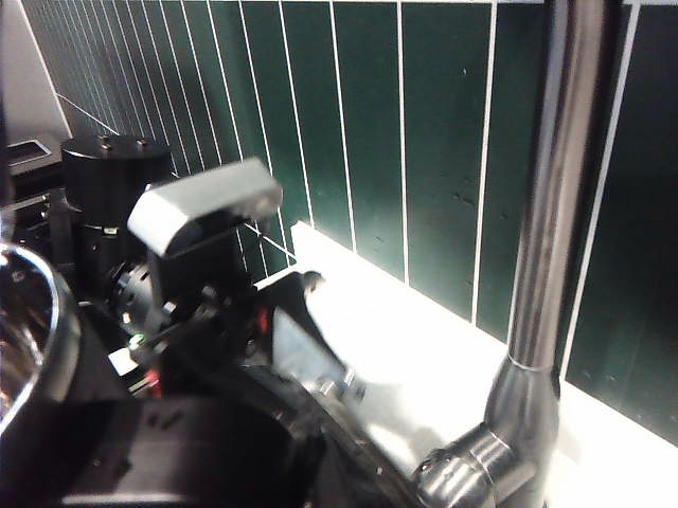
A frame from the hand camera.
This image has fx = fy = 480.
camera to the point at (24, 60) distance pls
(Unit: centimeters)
163.8 centimeters.
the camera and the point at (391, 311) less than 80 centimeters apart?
Yes.
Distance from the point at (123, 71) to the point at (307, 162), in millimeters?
639 millimeters.
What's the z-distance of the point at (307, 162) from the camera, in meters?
0.525 meters.
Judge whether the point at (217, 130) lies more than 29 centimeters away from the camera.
Yes.
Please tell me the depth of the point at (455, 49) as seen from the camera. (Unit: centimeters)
31.4 centimeters.
